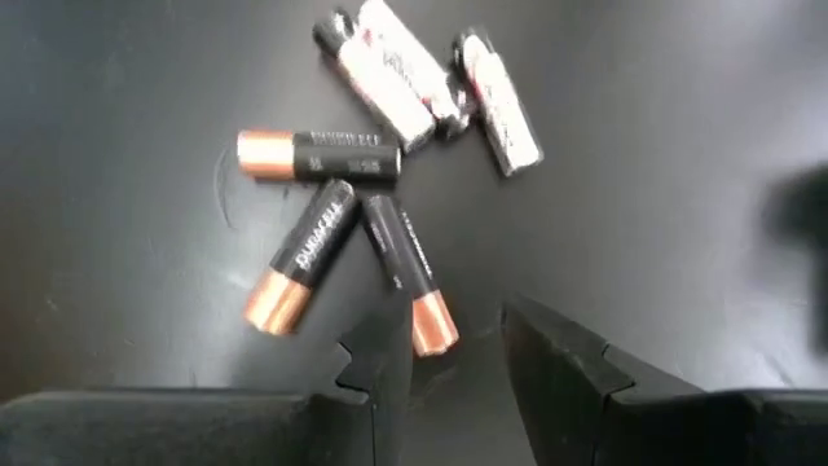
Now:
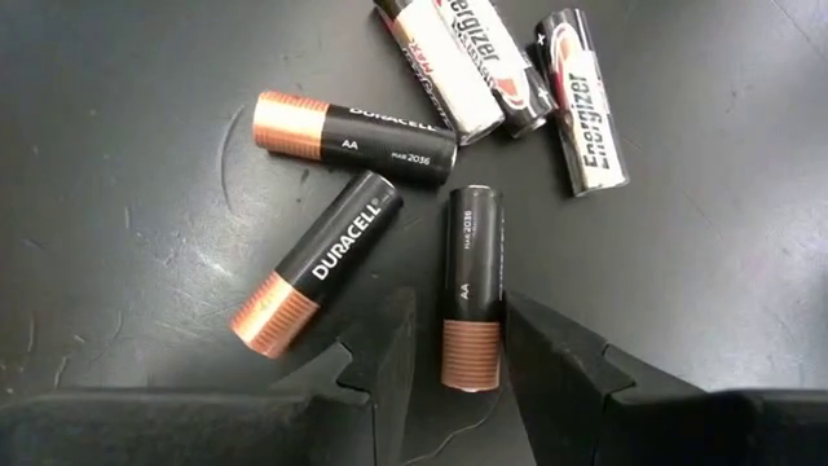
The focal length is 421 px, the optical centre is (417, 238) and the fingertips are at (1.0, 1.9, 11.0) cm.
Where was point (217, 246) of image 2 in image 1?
[225, 256]
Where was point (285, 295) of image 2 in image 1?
[281, 284]
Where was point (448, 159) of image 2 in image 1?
[393, 162]
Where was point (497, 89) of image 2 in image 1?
[427, 103]
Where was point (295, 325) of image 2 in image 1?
[293, 307]
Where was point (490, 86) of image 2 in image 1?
[421, 100]
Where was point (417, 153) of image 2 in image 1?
[368, 161]
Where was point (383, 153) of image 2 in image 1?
[342, 166]
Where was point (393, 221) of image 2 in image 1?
[359, 217]
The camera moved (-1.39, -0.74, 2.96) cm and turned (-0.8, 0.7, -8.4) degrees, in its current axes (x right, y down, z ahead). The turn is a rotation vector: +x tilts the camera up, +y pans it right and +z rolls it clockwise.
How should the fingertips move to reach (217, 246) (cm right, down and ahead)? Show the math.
Same point in image 1: (225, 256)
Lens distortion: small
Corrected for the turn = (225, 256) rotated by (0.8, -0.7, 8.4) degrees = (219, 221)
Parallax in y = 221 - 246 = -25 px
Pixels from centre = 221 - 238 = -17 px
Depth = (focal length * move down - pixels from centre * move ahead) / parallax = (421 * (-0.74) - (-17) * 2.96) / (-25) = (-311.54 - (-50.32)) / (-25) = -261.22 / (-25) = 10.4 cm
Right of the camera = (x - centre x) * depth / focal length = (217 - 417) * 10.4 / 421 = -4.9 cm
Down from the camera = (y - centre y) * depth / focal length = (246 - 238) * 10.4 / 421 = 0.2 cm
From the fingertips = (right, down, depth) - fingertips = (-4.9, 0.2, 10.4) - (1.0, 1.9, 11.0) = (-5.9, -1.7, -0.6) cm
Between the fingers? no
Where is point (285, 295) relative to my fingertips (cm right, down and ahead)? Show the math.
Same point in image 1: (281, 284)
Lens distortion: small
Corrected for the turn = (281, 284) rotated by (0.8, -0.7, 8.4) degrees = (271, 257)
Parallax in y = 257 - 295 = -38 px
Pixels from centre = 257 - 238 = 19 px
Depth = (focal length * move down - pixels from centre * move ahead) / parallax = (421 * (-0.74) - 19 * 2.96) / (-38) = (-311.54 - 56.24) / (-38) = -367.78 / (-38) = 9.7 cm
Right of the camera = (x - centre x) * depth / focal length = (285 - 417) * 9.7 / 421 = -3.0 cm
Down from the camera = (y - centre y) * depth / focal length = (295 - 238) * 9.7 / 421 = 1.3 cm
From the fingertips = (right, down, depth) - fingertips = (-3.0, 1.3, 9.7) - (1.0, 1.9, 11.0) = (-4.0, -0.6, -1.3) cm
Between the fingers? maybe
